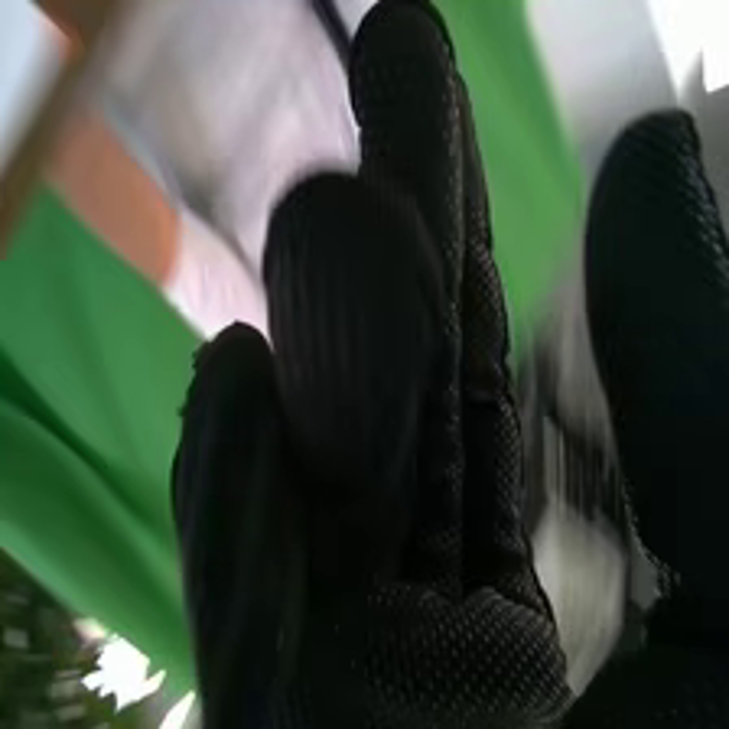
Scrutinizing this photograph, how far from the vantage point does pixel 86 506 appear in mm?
1118

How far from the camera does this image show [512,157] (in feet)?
4.10

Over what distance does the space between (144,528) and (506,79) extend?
1.43 metres

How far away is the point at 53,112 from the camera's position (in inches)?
11.65

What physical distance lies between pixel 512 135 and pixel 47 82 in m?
1.25

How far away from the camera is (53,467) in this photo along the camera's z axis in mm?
1085

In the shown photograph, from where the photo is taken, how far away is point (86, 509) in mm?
1118

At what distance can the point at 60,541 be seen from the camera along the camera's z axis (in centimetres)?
109.7

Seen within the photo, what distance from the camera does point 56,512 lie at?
109.1 cm

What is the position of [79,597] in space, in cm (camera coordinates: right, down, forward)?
(-88.4, 40.6, 111.7)

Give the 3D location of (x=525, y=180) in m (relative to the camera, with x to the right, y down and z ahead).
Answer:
(0.547, -0.355, 1.272)

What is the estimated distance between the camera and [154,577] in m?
1.19

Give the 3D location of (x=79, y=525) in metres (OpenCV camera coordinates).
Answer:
(-0.881, 0.281, 1.113)

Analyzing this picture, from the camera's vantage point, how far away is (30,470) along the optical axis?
3.497 feet
